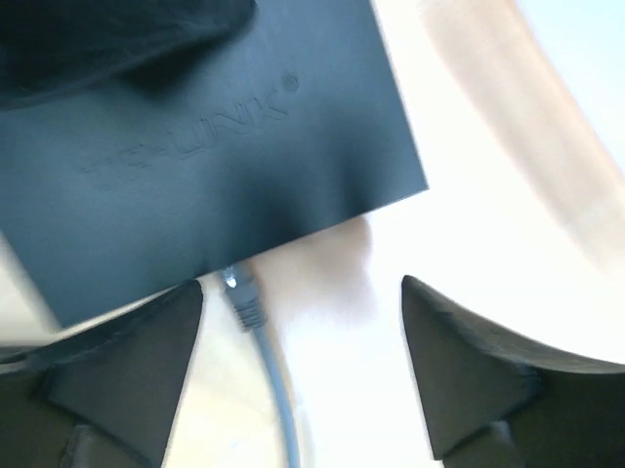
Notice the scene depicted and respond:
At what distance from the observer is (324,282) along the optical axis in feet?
0.598

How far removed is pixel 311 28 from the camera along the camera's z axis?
133mm

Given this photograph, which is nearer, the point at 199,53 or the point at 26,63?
the point at 26,63

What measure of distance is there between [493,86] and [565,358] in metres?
0.131

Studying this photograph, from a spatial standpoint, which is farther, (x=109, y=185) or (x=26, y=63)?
(x=109, y=185)

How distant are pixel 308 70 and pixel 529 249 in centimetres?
13.3

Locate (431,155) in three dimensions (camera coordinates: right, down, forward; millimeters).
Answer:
(52, -36, 171)

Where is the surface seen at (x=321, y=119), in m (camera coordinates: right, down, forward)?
(0.003, -0.043, 0.141)

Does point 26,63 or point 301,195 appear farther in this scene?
point 301,195

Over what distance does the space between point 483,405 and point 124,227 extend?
0.418 ft

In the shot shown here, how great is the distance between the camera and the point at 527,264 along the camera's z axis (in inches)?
7.35

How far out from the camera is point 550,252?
186 mm

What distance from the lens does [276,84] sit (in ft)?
0.437

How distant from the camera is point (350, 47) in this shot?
0.450ft

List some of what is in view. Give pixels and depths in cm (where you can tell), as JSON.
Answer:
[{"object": "plug", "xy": [237, 290], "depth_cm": 17.5}, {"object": "grey cable", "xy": [278, 390]}, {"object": "switch", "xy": [215, 127], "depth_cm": 13.3}]

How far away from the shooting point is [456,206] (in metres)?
0.177

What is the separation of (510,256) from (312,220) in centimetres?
10.4

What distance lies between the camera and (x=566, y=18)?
156mm
